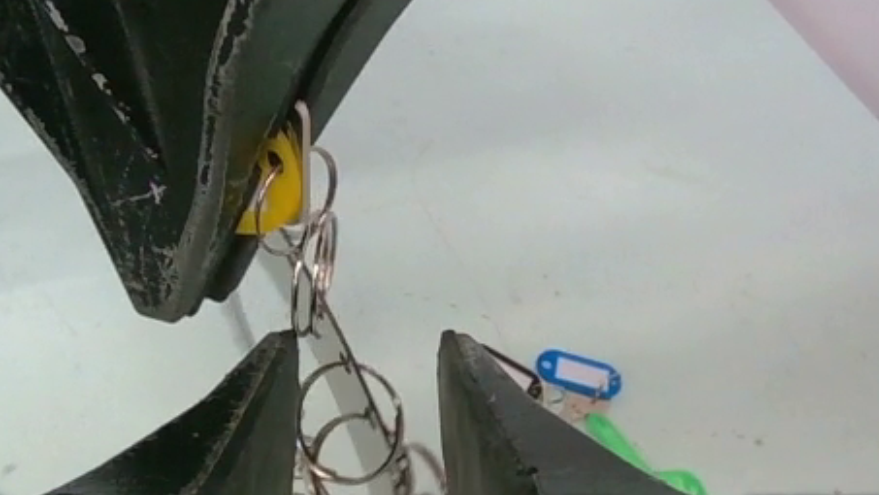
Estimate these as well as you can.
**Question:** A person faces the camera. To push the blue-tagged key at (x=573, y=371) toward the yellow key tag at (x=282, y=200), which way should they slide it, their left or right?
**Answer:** Right.

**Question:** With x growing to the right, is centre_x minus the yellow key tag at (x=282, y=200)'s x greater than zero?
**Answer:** Yes.

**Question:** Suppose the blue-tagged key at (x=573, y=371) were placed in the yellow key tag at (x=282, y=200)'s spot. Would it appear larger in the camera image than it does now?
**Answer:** Yes.

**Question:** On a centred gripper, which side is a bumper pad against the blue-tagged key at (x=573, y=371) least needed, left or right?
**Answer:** Left.

